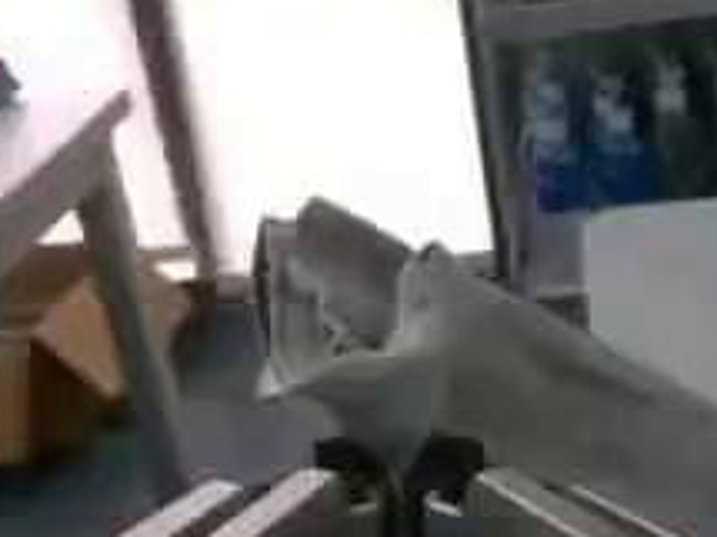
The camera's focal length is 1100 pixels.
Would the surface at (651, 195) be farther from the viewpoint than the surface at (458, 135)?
no
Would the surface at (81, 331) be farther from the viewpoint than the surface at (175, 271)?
no
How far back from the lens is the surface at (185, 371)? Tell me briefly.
Somewhere near 2.08 meters.
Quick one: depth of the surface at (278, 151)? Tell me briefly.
About 2.11 meters from the camera.
